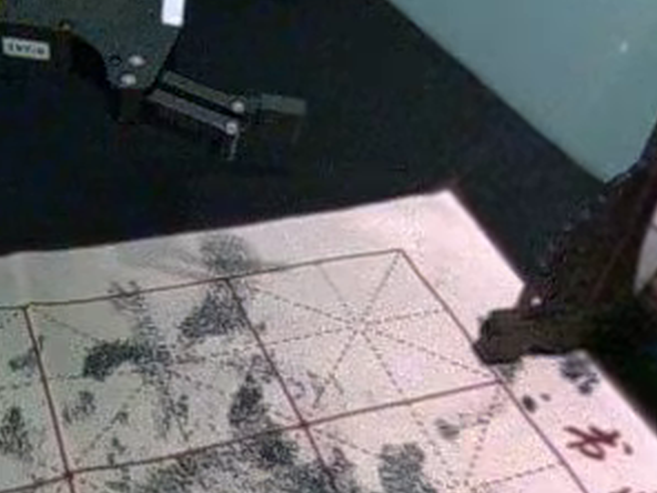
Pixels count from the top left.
1. So how far away from us is the spot at column 245, row 12 in this picture (mm)? No need to be exact. Return JSON.
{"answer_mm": 680}
2. What is the distance between the spot at column 12, row 258 and the spot at column 509, row 74, measured point to point (mm)? No need to be exact. Return JSON.
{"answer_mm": 366}
3. Tell me the distance from the viewpoint to the spot at column 127, row 445. (Unit: mm) No need to be exact. Return JSON.
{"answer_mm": 340}
4. Which is nearer to the camera, would you say: the spot at column 509, row 74 or the spot at column 271, row 460? Return JSON.
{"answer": "spot at column 271, row 460"}
5. Estimate the distance between the camera and the spot at column 571, row 405. (Unit: mm) No need to be exact. Return JSON.
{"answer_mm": 394}
6. Determine whether the spot at column 94, row 325 is located at a distance greater than 300 mm from the camera. Return JSON.
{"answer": true}
7. Let me know the depth of the spot at column 12, row 258. (Unit: mm) No need to be exact. Return JSON.
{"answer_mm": 416}
